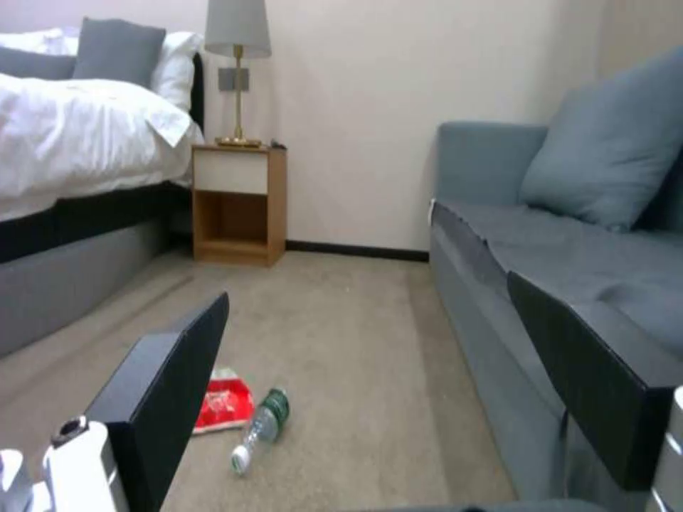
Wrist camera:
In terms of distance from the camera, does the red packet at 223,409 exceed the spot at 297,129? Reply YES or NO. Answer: NO
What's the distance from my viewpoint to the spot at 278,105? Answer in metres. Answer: 1.940 metres
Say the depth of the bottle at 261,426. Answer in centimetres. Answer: 67.6 centimetres
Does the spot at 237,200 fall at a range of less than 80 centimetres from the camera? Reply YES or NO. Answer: NO
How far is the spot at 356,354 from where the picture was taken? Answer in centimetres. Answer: 103.6 centimetres
